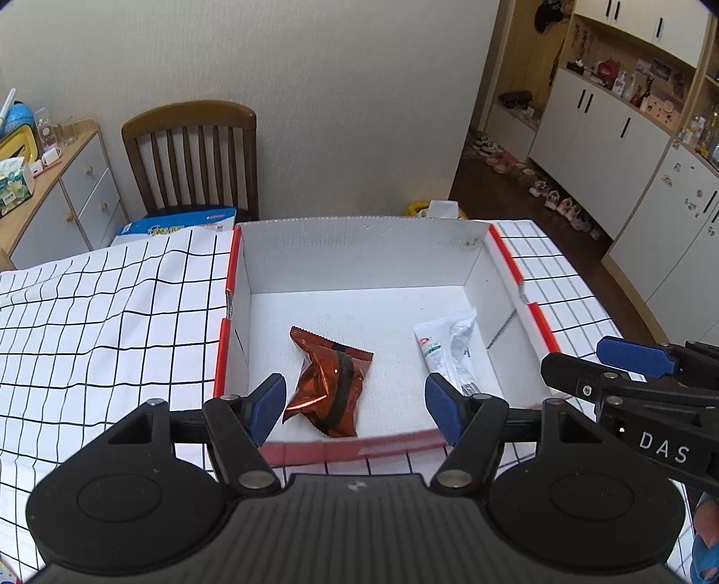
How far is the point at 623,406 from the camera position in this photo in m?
0.087

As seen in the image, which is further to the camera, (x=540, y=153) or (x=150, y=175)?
(x=540, y=153)

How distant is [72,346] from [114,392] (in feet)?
0.338

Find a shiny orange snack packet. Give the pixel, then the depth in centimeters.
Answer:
(330, 382), 27.1 centimeters

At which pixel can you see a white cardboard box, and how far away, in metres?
(359, 256), 0.365 metres

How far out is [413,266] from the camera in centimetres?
38.8

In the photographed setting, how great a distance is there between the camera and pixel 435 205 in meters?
1.256

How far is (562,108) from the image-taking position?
1730 millimetres

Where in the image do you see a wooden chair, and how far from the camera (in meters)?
(193, 157), 0.900 meters

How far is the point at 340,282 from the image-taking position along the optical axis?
1.282ft

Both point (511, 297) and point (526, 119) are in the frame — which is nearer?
point (511, 297)

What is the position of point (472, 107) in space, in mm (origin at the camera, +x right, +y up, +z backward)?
(406, 668, -1036)

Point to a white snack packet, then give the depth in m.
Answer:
(447, 348), 0.314 m

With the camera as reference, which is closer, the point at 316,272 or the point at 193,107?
the point at 316,272

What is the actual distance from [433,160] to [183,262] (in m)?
1.049

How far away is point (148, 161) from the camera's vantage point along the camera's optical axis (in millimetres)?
857

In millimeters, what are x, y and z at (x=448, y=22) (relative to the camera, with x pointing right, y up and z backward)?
(277, 839, -771)

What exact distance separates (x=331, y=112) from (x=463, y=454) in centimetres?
107.3

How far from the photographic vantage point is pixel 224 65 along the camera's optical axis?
73.5cm

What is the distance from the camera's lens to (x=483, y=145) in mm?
2437

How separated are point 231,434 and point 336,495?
3.5cm

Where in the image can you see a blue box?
(179, 224)
